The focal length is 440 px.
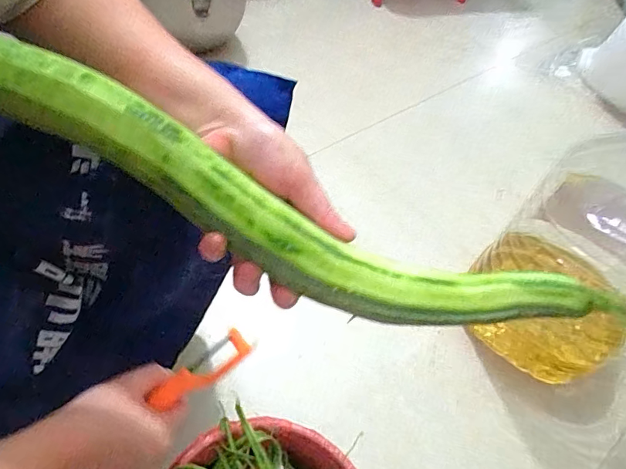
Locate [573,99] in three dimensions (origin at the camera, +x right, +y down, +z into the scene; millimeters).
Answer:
(796, -430, 1457)

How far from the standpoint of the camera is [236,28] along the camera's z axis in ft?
4.199

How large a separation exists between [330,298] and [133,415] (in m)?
0.205

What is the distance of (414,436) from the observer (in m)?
0.762

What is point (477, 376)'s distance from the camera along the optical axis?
84.5cm

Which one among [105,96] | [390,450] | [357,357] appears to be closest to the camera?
[105,96]

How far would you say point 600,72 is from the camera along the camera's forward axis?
4.799 ft

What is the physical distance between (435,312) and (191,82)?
22.2cm

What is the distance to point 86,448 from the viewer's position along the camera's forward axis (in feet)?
1.090

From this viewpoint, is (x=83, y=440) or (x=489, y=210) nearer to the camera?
(x=83, y=440)

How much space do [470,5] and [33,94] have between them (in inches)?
90.88

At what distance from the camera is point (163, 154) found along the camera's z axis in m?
0.250

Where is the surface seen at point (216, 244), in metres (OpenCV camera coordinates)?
(-0.060, 0.005, 0.264)

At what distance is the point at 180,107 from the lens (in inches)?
11.41

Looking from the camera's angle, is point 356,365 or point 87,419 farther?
point 356,365

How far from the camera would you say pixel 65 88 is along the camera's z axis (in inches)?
9.15

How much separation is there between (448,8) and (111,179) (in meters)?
2.169

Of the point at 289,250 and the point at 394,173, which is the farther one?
the point at 394,173

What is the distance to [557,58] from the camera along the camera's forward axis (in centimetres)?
160.0

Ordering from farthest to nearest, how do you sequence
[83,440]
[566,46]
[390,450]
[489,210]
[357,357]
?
[566,46]
[489,210]
[357,357]
[390,450]
[83,440]

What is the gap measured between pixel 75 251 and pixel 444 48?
55.20 inches

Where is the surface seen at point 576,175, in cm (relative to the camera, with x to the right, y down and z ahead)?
(44.8, -10.7, 81.9)

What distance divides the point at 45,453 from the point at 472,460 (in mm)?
654
